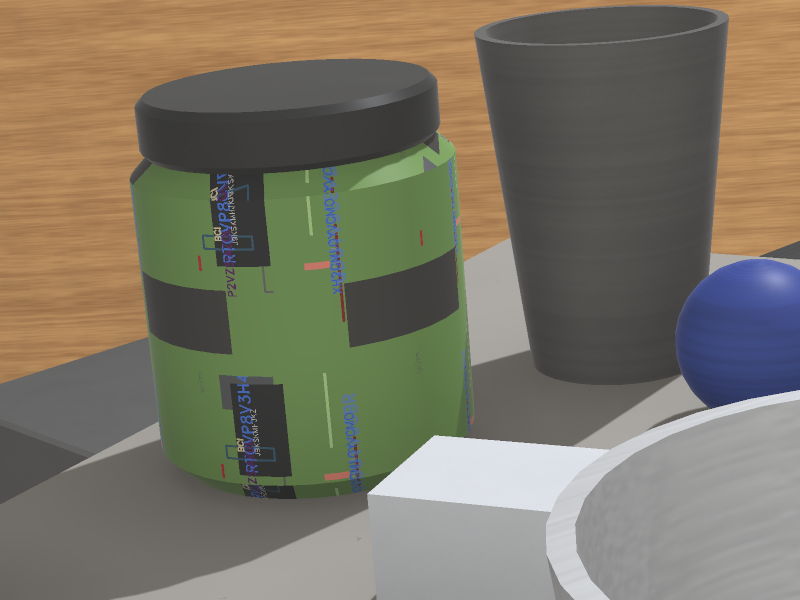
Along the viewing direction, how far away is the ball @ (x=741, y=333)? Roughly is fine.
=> Approx. 48 cm.
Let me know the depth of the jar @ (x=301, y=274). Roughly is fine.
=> Approx. 46 cm.
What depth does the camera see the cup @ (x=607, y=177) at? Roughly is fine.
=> Approx. 52 cm.
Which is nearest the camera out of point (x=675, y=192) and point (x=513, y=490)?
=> Point (x=513, y=490).
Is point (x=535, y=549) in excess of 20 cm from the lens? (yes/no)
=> Yes.
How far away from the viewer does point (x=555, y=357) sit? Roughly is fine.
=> Approx. 55 cm.
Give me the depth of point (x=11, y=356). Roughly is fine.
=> Approx. 287 cm.
